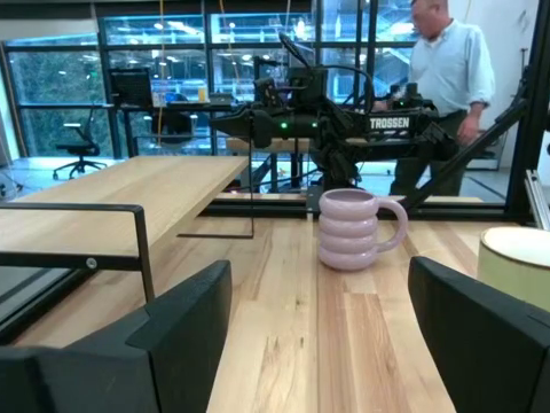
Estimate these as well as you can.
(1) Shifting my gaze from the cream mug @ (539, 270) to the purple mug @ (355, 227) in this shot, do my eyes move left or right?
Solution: Left.
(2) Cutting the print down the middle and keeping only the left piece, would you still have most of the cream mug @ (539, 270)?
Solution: No.
